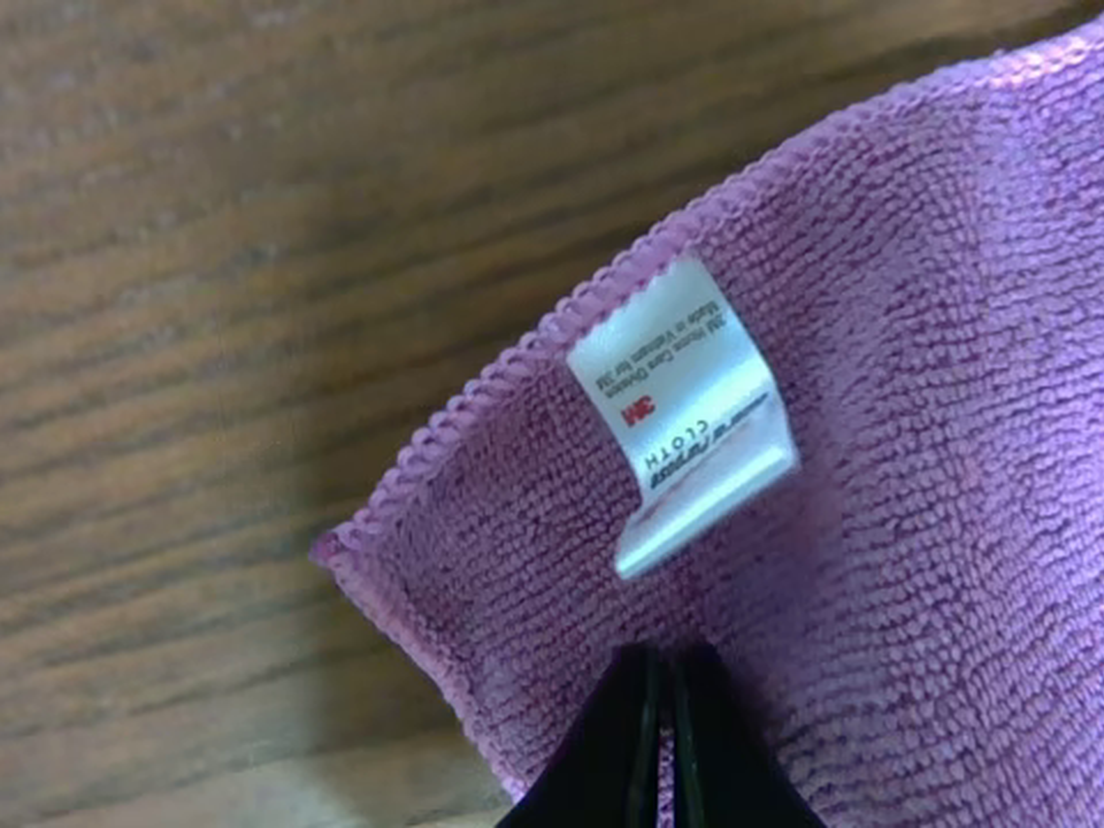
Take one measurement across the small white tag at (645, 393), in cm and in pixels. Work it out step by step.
Actual span ≈ 2.7 cm
Endpoints: (602, 323), (722, 517)
Apparent span = √((722 − 602)² + (517 − 323)²) = 228 px
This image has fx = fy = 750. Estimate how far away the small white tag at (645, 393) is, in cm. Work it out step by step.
Depth = focal length × actual span ÷ apparent span = 750 × 2.7 ÷ 228 = 8.9 cm
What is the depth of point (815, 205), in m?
0.088
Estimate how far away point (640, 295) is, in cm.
8.8
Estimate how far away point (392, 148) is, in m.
0.089
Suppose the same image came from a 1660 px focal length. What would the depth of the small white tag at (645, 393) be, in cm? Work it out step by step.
Depth = focal length × actual span ÷ apparent span = 1660 × 2.7 ÷ 228 = 19.7 cm
